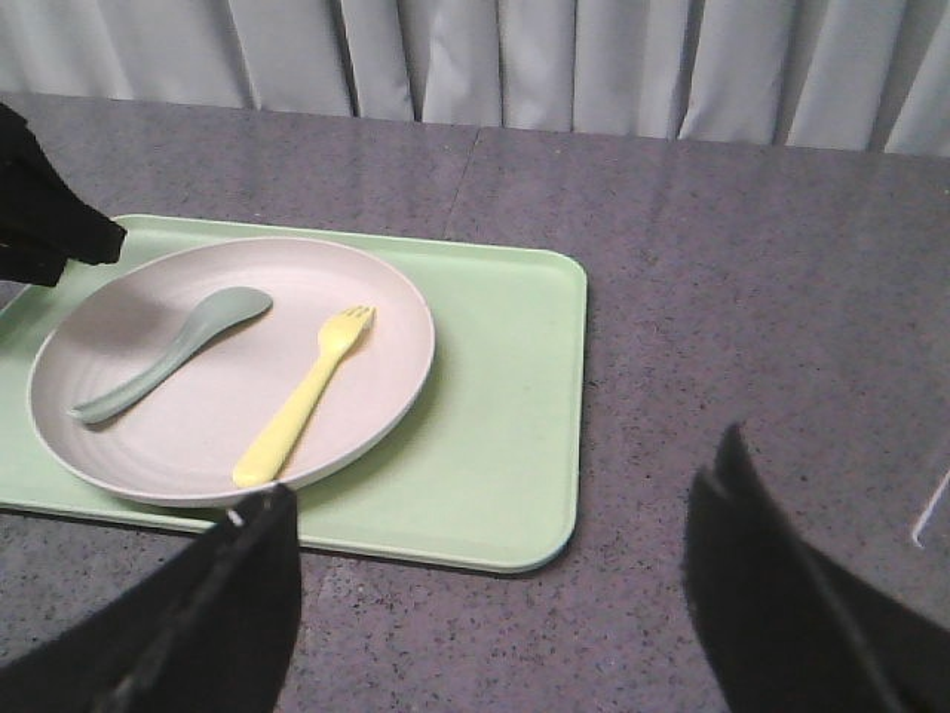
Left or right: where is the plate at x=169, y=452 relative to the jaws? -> Left
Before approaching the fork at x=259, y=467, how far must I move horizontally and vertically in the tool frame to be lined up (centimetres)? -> 11.5 centimetres to the left, 12.6 centimetres down
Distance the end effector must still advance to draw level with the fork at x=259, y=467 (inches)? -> 9.3 inches
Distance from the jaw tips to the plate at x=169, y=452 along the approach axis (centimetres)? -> 25.4 centimetres
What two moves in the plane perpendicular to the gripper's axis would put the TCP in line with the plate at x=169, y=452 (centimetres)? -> 16.8 centimetres to the left, 12.7 centimetres down
